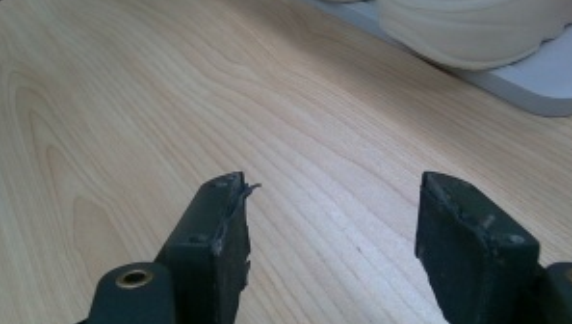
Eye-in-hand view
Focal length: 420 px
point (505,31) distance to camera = 0.185 meters.
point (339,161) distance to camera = 0.212 meters.
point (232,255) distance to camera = 0.082 meters.
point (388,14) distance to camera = 0.210 meters.
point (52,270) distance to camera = 0.222 meters.
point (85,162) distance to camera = 0.264 meters.
